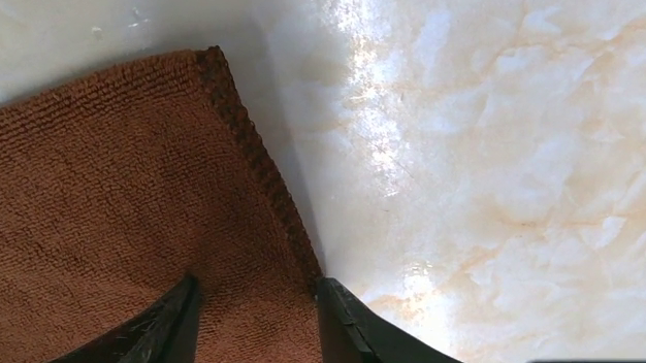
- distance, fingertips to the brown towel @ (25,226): 0.075 metres
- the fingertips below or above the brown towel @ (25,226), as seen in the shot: below
